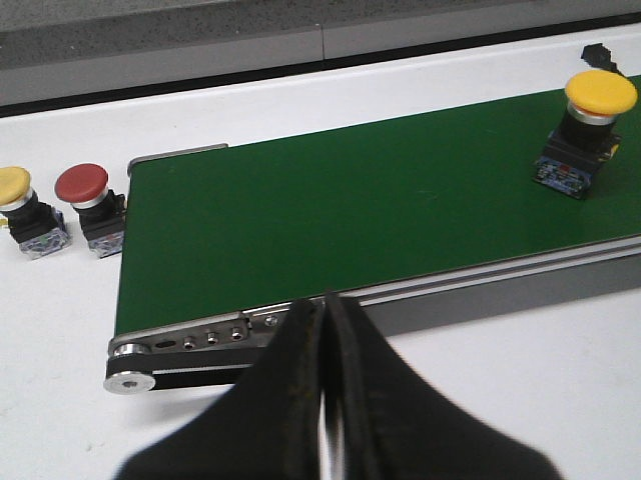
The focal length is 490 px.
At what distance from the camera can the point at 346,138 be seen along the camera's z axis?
1.274 ft

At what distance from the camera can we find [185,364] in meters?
0.285

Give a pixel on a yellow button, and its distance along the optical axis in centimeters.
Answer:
[22, 209], 38.1 centimeters

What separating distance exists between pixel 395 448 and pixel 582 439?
30.0 centimetres

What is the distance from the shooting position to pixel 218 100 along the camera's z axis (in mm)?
542

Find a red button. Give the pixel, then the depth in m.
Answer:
[85,205], 0.370 m

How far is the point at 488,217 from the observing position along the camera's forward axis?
0.327 metres

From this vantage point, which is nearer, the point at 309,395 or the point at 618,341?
the point at 309,395

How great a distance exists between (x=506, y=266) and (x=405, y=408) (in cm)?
25.8

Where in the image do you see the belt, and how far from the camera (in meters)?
[341, 200], 0.347 meters

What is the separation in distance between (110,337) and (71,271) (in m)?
0.079

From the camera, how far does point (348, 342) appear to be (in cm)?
9.3

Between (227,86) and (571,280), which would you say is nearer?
(571,280)

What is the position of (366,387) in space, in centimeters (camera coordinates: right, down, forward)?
(0.7, 2.6, 7.6)

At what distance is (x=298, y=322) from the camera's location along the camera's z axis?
0.102 m

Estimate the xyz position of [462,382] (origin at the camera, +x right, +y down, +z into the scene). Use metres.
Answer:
(0.093, 0.109, 0.326)

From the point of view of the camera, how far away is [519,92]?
0.516 metres

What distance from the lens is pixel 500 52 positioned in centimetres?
56.3

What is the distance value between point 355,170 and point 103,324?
22.2 centimetres

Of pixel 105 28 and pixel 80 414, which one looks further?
pixel 105 28
